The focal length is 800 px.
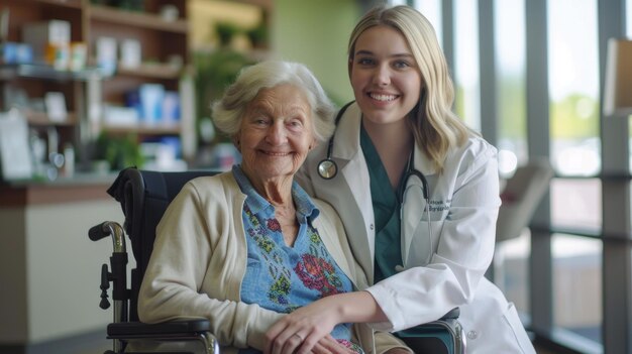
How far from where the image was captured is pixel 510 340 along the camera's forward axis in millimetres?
2143

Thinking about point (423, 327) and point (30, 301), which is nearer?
point (423, 327)

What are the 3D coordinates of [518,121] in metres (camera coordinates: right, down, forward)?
(1.38, -0.38, 5.44)

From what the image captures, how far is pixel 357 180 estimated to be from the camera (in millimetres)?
2219

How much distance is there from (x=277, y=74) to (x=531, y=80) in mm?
3387

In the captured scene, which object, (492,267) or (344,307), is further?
(492,267)

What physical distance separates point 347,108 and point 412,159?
0.97ft

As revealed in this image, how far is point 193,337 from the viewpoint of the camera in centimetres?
173

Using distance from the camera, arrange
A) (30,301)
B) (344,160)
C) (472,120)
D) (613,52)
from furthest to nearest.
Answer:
1. (472,120)
2. (30,301)
3. (613,52)
4. (344,160)

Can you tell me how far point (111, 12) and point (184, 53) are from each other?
830mm

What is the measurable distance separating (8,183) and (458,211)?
2.89 m

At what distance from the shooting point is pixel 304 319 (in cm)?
183

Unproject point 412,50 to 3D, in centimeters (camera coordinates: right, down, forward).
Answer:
(25, -33, 209)

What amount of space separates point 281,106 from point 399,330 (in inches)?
25.3

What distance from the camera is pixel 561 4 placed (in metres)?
4.91

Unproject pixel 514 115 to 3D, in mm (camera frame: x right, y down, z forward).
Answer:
(1368, -425, 5488)

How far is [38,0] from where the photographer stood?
5809mm

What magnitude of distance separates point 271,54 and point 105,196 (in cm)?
322

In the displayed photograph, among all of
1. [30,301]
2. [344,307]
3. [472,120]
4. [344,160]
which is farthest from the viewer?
[472,120]

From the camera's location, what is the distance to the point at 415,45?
2088 mm

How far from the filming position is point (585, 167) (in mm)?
4703

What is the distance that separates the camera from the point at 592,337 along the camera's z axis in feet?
15.8
